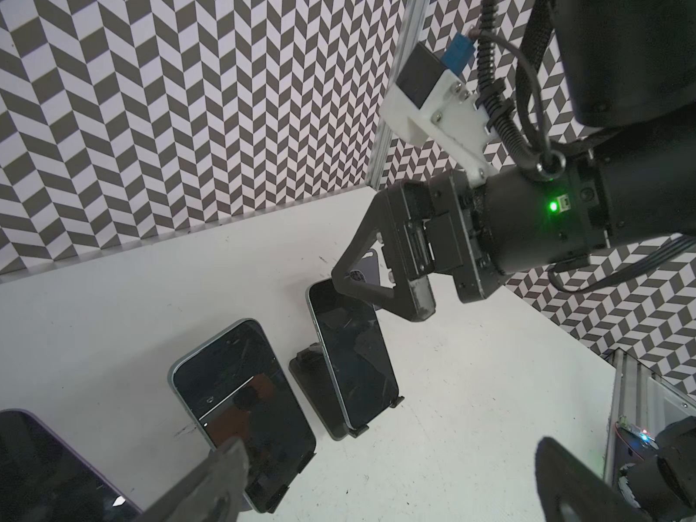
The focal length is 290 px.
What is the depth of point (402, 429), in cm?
37.2
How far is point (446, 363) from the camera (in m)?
0.463
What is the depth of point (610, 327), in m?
0.609
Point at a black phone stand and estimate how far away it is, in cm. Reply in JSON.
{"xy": [308, 366], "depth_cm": 38.5}
